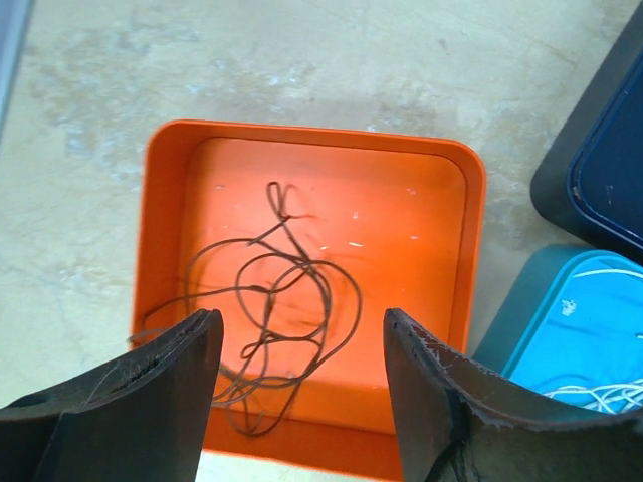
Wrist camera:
- How much distance separates the camera from the surface at (35, 274)? Roughly is fine.
- 31 cm
- How much distance separates the camera from the surface at (557, 208)? Roughly is fine.
- 24 cm
- How much distance separates the camera from the surface at (181, 101)? Roughly is fine.
- 29 cm
- How much distance separates the camera from the surface at (51, 257)? Roughly is fine.
- 31 cm
- How much distance separates the camera from the surface at (368, 184)? Roughly is fine.
- 28 cm
- How much distance separates the camera from the surface at (595, 299)? Roughly is fine.
- 26 cm
- In the actual world, the surface at (368, 184) is how far from the surface at (595, 299)? Roughly is fine.
- 16 cm
